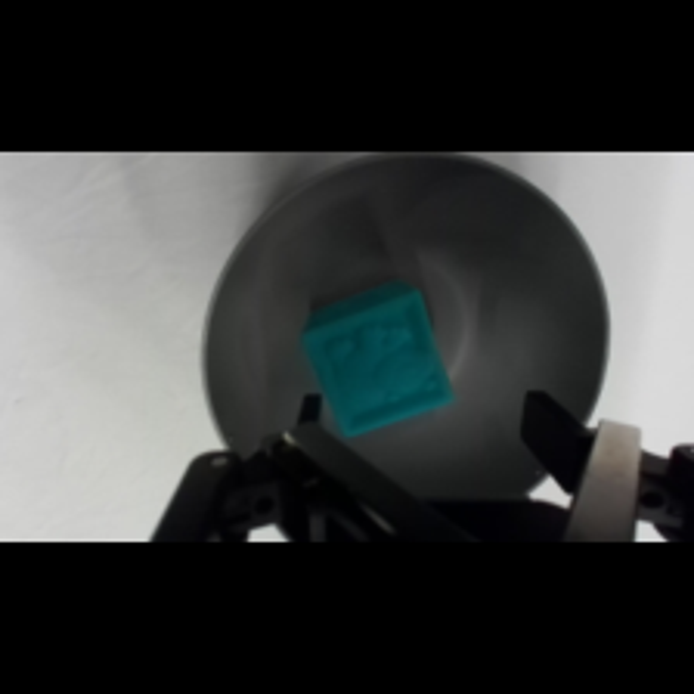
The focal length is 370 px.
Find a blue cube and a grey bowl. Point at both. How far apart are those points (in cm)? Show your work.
Blue cube: at (376, 370), depth ≈ 17.4 cm
Grey bowl: at (249, 295), depth ≈ 17.8 cm
Difference across the image ≈ 7.0 cm
Depth difference = 17.8 - 17.4 = 0.4 cm
Distance = sqrt(difference across the image^2 + depth difference^2) = sqrt(7.0^2 + 0.4^2) = 7.0 cm
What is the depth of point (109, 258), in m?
0.200
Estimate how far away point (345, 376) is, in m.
0.174
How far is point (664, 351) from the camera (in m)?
0.234
